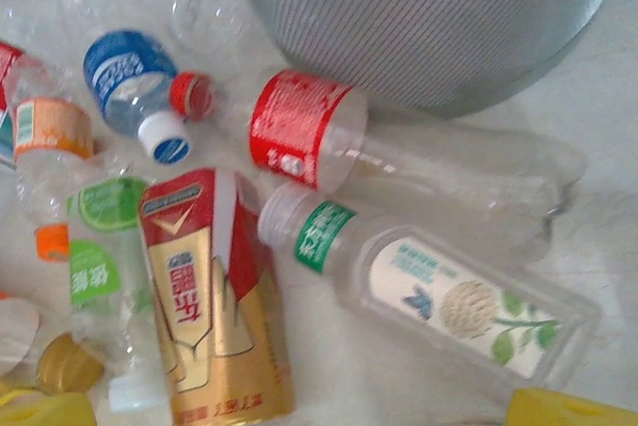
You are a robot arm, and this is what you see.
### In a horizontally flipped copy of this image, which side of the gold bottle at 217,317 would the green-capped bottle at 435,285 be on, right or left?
Left.

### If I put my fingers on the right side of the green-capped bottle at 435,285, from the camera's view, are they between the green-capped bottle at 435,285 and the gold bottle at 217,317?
No.

